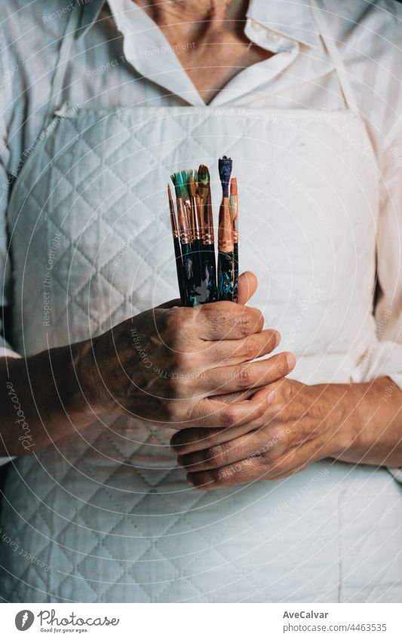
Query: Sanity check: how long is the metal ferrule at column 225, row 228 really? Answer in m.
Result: 0.036
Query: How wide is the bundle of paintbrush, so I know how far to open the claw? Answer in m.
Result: 0.042
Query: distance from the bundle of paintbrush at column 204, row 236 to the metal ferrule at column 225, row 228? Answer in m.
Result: 0.015
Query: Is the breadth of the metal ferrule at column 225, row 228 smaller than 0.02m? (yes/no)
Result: yes
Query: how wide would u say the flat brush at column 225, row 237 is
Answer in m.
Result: 0.009
